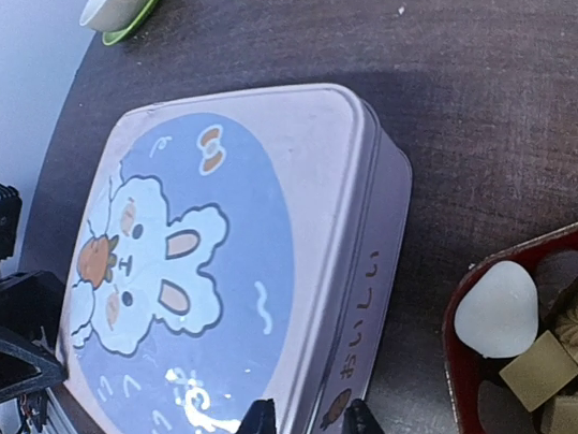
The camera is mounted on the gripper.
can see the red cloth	No.
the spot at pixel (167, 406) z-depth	13.0 centimetres.
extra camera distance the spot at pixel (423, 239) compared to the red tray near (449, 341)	3.6 centimetres.
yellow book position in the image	Yellow book not found.
